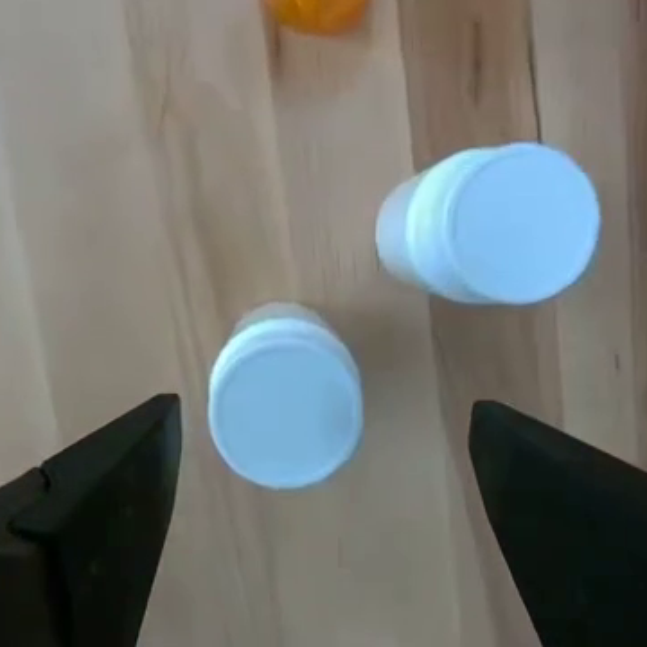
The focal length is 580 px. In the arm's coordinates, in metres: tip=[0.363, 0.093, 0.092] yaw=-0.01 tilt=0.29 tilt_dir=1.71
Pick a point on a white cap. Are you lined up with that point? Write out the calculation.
White cap: pixel (284, 410)
Going straight down, the gripper lands at: (332, 407)
Error right in the image ≈ -0.011 m
Error up in the image ≈ -0.001 m
Image right, in the arm's axes = (cos(yaw), sin(yaw)) = (cos(-0.01), sin(-0.01)) = (1.000, -0.010)
Image up, in the arm's axes = (-sin(yaw), cos(yaw)) = (0.010, 1.000)
Move = error right · image right + error up · image up = -0.011 · (1.000, -0.010) + (-0.001) · (0.010, 1.000) = (-0.011, -0.001) m
Goal = tip + move = (0.363, 0.093) + (-0.011, -0.001) = (0.352, 0.092) m
Distance to move = √((-0.011)² + (-0.001)²) = 0.011 m
Lined up (within 0.02 m)? 0.011 < 0.02, so yes
